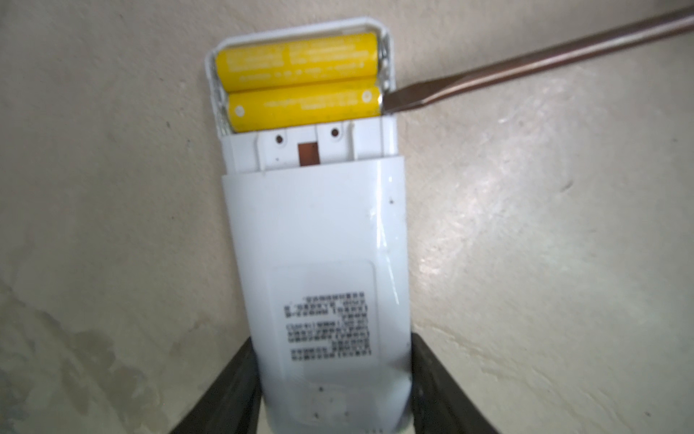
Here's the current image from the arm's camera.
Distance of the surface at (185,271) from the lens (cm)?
It's roughly 8.6 centimeters from the lens.
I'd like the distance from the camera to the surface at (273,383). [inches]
Estimated at 3.1 inches.
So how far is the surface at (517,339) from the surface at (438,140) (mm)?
Roughly 74 millimeters.
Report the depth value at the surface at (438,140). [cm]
It's about 7.1 centimeters away.
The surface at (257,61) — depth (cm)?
Somewhere near 6.6 centimeters.
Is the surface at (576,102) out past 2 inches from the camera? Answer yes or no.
yes
